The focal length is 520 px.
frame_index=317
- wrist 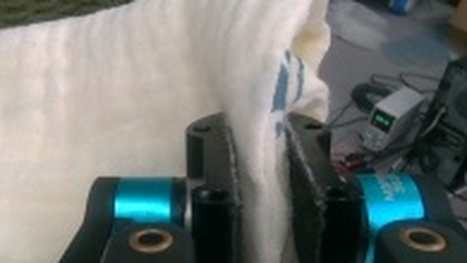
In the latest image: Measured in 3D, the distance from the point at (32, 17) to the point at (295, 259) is 44 cm.
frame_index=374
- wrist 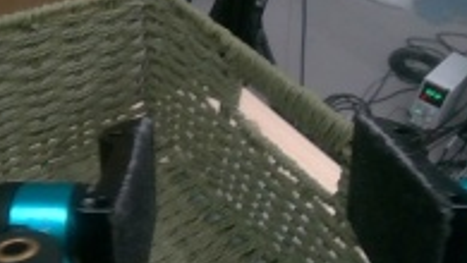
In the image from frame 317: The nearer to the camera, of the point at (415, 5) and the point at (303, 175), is the point at (303, 175).
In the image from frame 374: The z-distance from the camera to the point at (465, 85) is 148 cm.
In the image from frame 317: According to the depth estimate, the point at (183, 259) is 7 cm from the camera.
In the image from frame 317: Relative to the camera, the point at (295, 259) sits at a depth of 9 cm.
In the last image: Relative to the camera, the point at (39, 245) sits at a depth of 7 cm.
